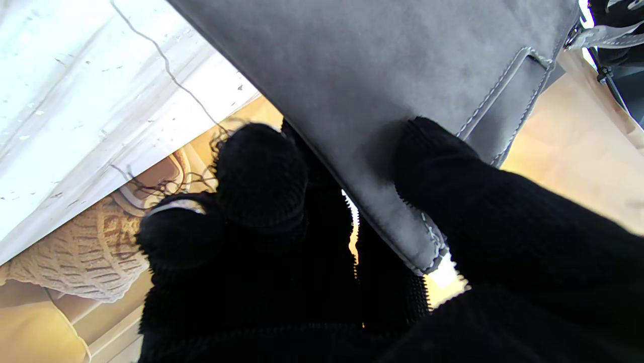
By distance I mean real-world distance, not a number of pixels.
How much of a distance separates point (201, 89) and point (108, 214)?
11.58 inches

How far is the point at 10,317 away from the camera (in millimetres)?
410

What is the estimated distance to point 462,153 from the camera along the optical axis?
7.5cm

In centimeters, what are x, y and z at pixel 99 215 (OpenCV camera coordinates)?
(-37.3, 5.6, 46.1)

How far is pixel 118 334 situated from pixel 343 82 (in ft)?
1.79

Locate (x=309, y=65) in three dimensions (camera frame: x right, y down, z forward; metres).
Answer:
(-0.003, -0.036, 0.086)

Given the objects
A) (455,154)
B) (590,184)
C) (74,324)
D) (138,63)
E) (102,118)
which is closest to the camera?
(455,154)

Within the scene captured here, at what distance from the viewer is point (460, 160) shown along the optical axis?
0.07 metres

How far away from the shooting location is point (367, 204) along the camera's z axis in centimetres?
9.6

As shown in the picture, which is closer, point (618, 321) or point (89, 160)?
point (618, 321)

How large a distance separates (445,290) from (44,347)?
2.306 feet

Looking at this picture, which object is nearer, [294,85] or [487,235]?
[487,235]

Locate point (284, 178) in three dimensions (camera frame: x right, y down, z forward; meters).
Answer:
(-0.009, -0.001, 0.068)

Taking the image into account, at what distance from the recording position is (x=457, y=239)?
0.07 meters

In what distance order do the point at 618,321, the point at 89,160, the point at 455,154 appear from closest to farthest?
the point at 618,321, the point at 455,154, the point at 89,160

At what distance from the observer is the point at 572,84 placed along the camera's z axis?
81.5 centimetres

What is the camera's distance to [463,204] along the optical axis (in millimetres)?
65

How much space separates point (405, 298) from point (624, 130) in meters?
1.18

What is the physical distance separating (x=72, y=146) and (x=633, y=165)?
129.8 cm

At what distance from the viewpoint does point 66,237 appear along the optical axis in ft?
1.46

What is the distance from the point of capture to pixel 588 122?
2.608ft

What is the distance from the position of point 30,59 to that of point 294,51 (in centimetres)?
17.9

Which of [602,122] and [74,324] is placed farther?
[602,122]
